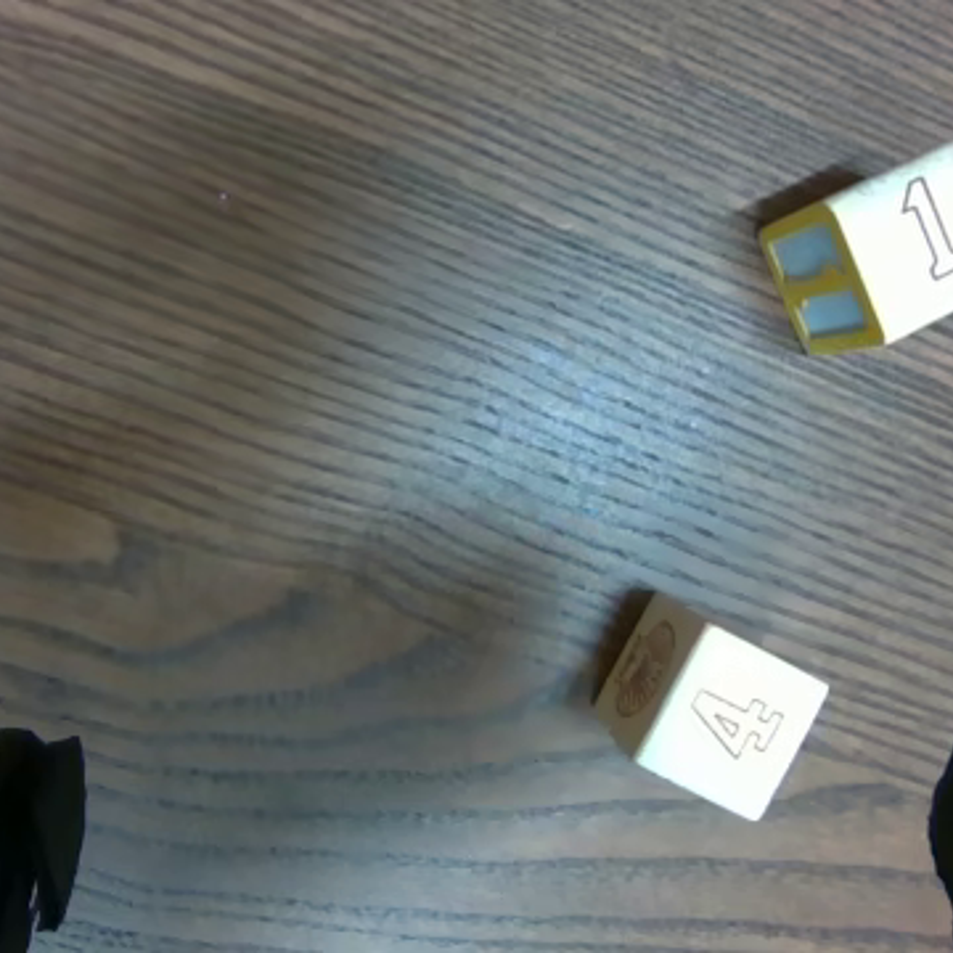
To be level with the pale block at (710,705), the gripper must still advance 5.7 cm.
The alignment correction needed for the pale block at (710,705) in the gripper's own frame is 4.5 cm right and 3.8 cm down.
